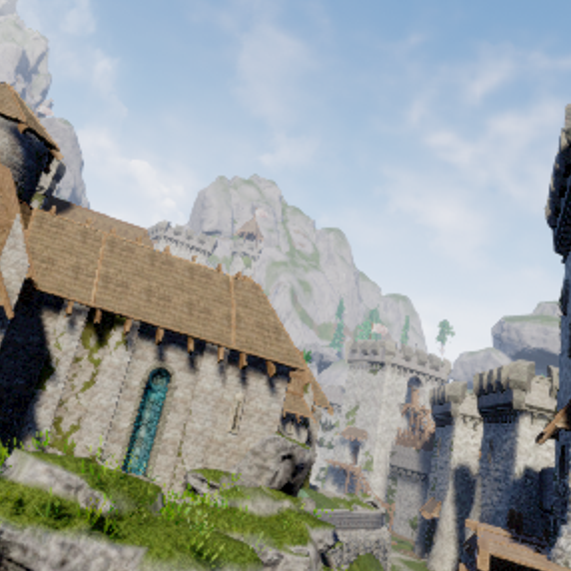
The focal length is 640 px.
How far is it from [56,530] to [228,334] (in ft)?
41.9

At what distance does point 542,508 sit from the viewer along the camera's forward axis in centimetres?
4747

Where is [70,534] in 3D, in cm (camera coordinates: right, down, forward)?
(-471, 520, 1474)

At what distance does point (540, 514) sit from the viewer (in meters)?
48.9

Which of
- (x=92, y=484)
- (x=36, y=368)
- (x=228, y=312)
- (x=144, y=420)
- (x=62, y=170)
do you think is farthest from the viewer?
(x=62, y=170)

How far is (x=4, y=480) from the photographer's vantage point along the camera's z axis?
15.8 m

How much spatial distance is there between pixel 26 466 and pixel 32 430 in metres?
7.35

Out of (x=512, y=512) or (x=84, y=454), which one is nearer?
(x=84, y=454)

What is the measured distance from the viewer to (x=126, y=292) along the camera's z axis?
25.0m

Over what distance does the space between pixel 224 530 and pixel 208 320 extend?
28.8ft

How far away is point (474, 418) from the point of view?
69.6 m

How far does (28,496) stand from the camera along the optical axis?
1540 cm

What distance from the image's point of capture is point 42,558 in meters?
14.3

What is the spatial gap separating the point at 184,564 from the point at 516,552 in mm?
13026

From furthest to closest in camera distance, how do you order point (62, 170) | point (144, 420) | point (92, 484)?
point (62, 170) → point (144, 420) → point (92, 484)

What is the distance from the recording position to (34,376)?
23.2 m

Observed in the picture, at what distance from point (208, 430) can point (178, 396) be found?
68.4 inches

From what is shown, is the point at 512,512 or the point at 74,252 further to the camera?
the point at 512,512

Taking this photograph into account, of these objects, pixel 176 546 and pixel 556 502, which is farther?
pixel 556 502

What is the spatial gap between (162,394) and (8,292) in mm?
7967

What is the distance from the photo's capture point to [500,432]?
54.8 m

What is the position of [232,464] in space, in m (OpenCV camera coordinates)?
(-2.21, 6.68, 26.66)

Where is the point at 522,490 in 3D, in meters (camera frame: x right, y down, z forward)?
(15.99, 13.42, 49.22)
